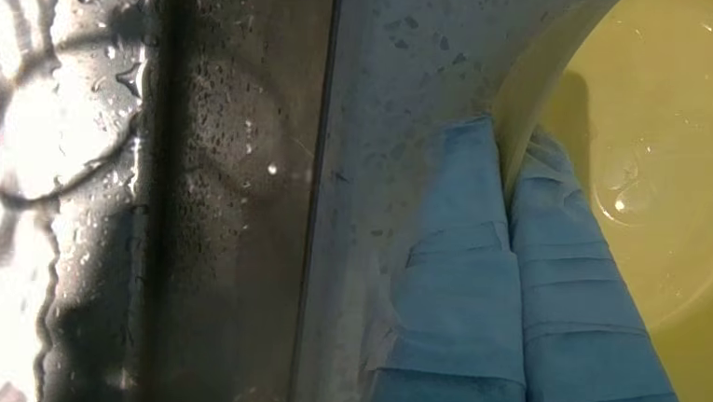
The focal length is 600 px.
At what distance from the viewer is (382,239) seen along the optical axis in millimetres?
150

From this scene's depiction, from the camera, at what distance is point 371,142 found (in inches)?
5.61

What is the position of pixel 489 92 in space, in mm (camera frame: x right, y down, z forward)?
(34, -28, 150)

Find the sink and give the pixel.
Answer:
[232,112]

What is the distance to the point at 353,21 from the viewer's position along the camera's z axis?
13.6 centimetres

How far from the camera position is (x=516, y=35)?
0.487 feet

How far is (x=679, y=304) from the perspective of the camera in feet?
0.612

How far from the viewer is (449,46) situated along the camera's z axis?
143 mm

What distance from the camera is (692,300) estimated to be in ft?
0.611

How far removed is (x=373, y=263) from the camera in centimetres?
15.2
